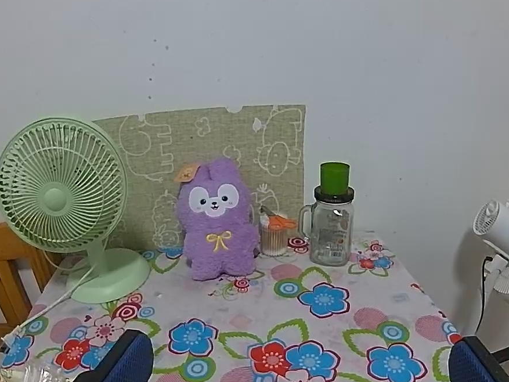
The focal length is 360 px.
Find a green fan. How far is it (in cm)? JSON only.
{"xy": [63, 197], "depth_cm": 42.2}
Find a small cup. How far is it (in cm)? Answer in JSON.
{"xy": [275, 235], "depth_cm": 68.9}
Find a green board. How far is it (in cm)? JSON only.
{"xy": [214, 151], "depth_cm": 68.0}
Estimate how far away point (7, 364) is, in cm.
38.5
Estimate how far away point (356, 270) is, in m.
0.66
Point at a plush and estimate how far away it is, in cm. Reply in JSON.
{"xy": [218, 226], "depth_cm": 61.6}
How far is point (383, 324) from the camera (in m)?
0.52
